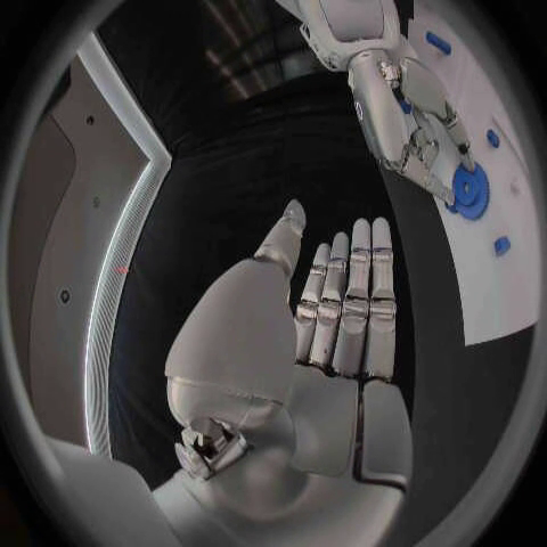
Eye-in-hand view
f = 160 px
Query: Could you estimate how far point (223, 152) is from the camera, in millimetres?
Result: 1028mm
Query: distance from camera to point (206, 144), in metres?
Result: 1.192m
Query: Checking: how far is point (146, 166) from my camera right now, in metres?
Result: 1.020m
